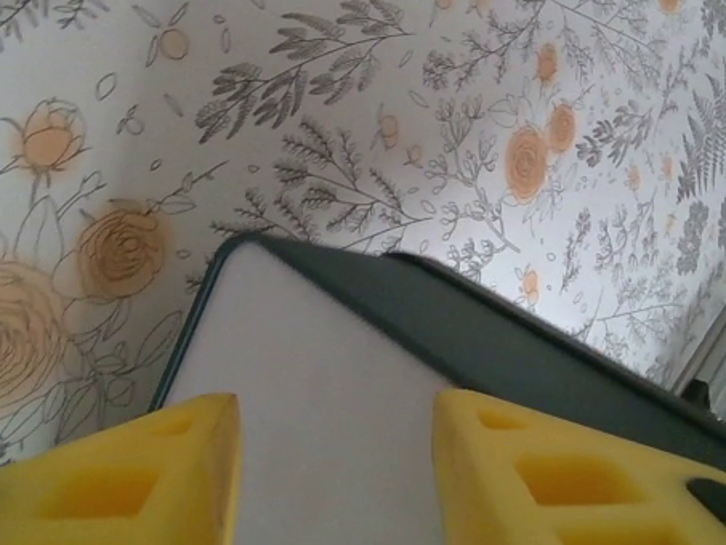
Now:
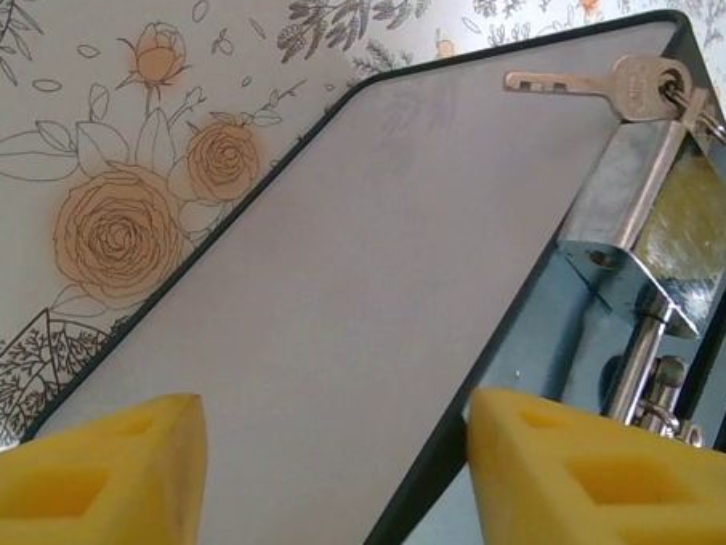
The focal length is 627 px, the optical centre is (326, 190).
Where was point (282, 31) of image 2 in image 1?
[203, 108]
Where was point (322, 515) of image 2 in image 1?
out of view
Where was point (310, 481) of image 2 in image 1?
out of view
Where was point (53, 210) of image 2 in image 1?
out of view
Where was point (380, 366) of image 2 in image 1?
out of view
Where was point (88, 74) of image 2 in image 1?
out of view
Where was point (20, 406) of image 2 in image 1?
out of view
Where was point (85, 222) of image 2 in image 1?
out of view
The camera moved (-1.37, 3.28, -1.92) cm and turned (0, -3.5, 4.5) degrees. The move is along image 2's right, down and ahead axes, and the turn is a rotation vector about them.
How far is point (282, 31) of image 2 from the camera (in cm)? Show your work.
Same point in image 1: (203, 108)
Lens distortion: small
Without the rotation = (203, 108) rotated by (0, 3.5, -4.5) degrees = (236, 117)
Shift in y = 117 − 31 = 86 px
Pixels from centre = 117 − 190 = -73 px
Depth = (focal length × move down − pixels from centre × move ahead) / shift = (627 × 3.28 − (-73) × (-1.92)) / 86 = (2056.56 − 140.16) / 86 = 1916.4 / 86 = 22.3 cm
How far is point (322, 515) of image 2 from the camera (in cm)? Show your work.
Same point in image 1: out of view, so can't triangulate
Estimated depth ≈ 9.5 cm
